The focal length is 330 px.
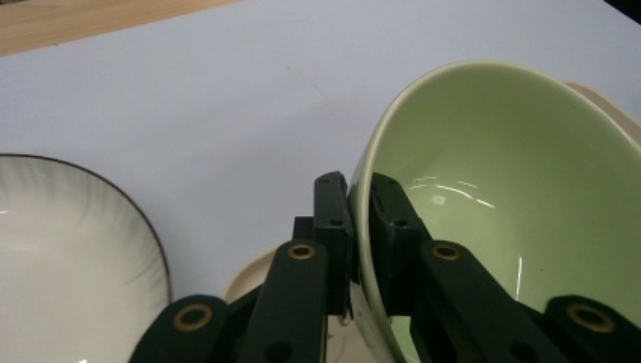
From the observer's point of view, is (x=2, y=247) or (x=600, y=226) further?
(x=2, y=247)

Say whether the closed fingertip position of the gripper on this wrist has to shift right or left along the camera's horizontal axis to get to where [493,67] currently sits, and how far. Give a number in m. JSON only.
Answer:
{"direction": "right", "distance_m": 0.040}

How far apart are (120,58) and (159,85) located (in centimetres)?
4.2

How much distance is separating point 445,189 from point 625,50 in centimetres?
39.0

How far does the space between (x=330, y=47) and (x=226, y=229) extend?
0.624ft

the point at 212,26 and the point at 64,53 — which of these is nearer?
the point at 64,53

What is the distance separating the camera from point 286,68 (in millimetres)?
275

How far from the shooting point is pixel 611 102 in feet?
0.983

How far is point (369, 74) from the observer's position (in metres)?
0.287

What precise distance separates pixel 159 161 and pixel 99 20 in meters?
0.182

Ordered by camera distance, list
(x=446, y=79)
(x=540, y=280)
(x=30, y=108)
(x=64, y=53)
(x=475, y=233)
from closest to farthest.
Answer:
(x=446, y=79) < (x=540, y=280) < (x=475, y=233) < (x=30, y=108) < (x=64, y=53)

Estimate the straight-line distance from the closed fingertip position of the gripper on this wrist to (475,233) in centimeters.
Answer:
7.0

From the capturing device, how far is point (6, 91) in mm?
222

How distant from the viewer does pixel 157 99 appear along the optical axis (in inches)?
9.42

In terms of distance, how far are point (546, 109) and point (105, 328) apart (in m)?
0.207

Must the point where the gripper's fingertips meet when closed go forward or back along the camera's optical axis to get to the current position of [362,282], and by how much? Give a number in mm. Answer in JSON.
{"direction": "back", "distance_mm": 37}

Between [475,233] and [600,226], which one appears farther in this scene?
[475,233]

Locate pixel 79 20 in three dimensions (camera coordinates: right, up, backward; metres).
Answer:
(-0.216, 0.144, -0.291)

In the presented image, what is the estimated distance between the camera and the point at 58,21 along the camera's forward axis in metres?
0.286

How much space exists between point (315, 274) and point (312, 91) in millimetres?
222

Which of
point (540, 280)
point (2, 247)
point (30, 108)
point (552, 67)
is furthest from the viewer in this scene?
point (552, 67)

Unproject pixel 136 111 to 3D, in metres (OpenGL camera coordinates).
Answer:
(-0.130, 0.050, -0.231)

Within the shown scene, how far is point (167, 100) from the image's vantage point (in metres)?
0.239

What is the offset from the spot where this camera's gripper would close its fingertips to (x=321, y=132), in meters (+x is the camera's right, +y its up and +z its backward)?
(-0.009, 0.045, -0.133)

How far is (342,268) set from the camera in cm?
7.6

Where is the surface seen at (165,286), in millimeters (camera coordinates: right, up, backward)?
(-75, -50, -157)

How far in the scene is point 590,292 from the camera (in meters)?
0.100
